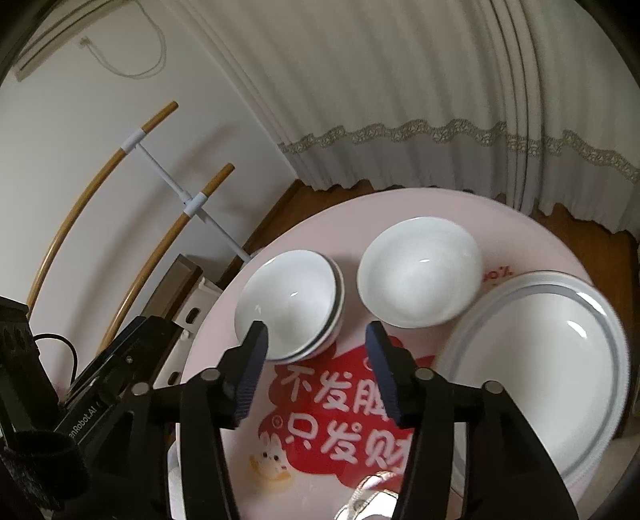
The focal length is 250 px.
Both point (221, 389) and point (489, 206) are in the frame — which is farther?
point (489, 206)

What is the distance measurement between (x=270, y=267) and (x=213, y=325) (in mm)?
187

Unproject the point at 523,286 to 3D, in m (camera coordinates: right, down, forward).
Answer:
(0.179, 0.020, 0.154)

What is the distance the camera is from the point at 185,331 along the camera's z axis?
108.7cm

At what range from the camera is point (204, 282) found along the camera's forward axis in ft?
3.69

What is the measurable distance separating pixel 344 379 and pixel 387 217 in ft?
0.71

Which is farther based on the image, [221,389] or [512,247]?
[512,247]

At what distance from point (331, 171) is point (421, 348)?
4.617ft

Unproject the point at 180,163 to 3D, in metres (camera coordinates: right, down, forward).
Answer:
(-0.771, -0.570, 1.175)

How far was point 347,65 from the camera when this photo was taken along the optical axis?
78.9 cm

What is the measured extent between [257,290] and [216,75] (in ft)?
5.13

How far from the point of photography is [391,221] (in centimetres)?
31.8

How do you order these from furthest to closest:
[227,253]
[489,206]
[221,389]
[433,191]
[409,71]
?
1. [227,253]
2. [409,71]
3. [433,191]
4. [489,206]
5. [221,389]

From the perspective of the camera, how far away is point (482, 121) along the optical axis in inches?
25.93

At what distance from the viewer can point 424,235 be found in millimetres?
228

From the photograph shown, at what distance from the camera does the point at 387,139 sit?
1033 mm

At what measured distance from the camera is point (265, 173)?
1619 mm

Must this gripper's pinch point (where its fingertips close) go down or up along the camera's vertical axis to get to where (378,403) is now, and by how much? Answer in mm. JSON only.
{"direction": "down", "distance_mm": 95}

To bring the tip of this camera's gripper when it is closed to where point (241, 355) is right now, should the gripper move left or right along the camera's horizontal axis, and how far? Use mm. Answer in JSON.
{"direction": "left", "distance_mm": 30}

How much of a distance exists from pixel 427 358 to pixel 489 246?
5.71 inches

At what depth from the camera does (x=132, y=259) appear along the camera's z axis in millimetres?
1084

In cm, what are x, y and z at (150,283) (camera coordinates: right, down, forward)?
(-94.6, 11.2, 118.4)

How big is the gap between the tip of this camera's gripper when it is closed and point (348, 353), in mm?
134

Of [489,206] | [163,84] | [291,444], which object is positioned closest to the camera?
[291,444]

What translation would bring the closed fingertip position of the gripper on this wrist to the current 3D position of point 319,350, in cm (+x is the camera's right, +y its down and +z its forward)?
(0.2, 4.0, 7.9)

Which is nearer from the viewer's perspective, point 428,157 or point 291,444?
point 291,444

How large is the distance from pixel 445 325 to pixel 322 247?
20.1 cm
